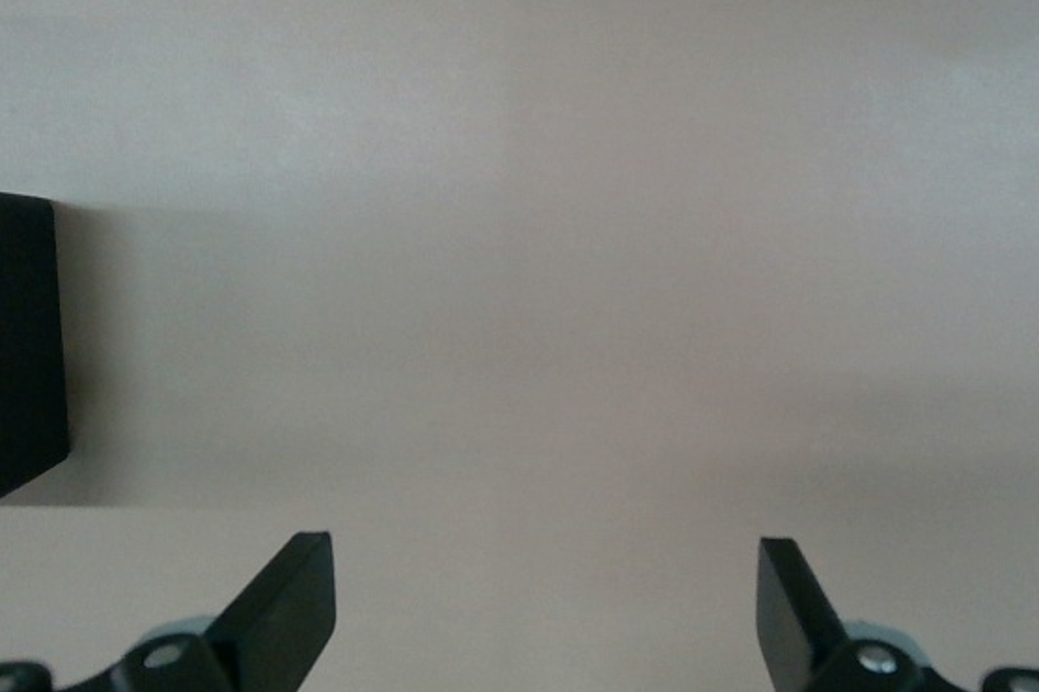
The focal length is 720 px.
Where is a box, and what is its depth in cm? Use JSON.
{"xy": [28, 347], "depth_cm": 54.7}
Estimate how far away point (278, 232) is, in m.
0.587
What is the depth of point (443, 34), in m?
0.572
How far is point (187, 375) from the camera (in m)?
0.598
